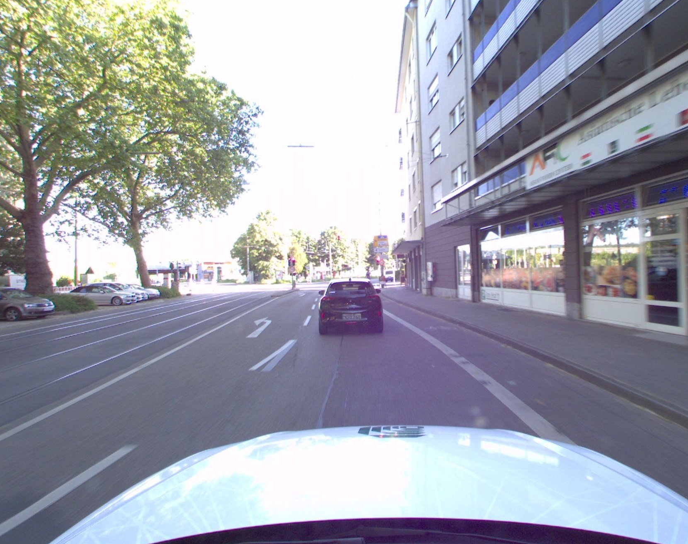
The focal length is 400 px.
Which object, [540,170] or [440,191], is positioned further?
[440,191]

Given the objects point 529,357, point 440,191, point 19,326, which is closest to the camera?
point 529,357

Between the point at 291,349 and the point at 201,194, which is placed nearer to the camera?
the point at 291,349

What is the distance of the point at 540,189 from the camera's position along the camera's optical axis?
30.0 ft

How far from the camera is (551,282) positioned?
10897 millimetres

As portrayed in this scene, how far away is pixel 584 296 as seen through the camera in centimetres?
946

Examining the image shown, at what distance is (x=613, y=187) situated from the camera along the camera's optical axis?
820 cm

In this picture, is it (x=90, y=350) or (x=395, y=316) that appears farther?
(x=395, y=316)

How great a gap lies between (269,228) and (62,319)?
2515 inches

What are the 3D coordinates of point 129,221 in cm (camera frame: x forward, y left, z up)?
(3762, 1843, 437)

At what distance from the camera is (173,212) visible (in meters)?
39.3

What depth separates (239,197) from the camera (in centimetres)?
3706

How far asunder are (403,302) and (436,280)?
2.98 m

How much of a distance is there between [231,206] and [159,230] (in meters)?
9.76

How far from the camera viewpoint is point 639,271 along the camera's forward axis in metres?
7.69

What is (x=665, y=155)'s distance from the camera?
6.33 m

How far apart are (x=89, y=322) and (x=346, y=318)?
11.5 m

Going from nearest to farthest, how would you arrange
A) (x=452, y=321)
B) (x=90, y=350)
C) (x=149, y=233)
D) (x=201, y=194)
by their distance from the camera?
(x=90, y=350), (x=452, y=321), (x=149, y=233), (x=201, y=194)

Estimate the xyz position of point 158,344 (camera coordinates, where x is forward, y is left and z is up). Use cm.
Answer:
(1004, 429, -168)

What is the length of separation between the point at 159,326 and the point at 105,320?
4.64 meters

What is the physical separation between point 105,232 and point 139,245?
762 centimetres

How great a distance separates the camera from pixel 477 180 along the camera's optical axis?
12.2 metres

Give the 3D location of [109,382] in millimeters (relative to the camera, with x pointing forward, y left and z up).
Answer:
(6571, 3518, -1654)
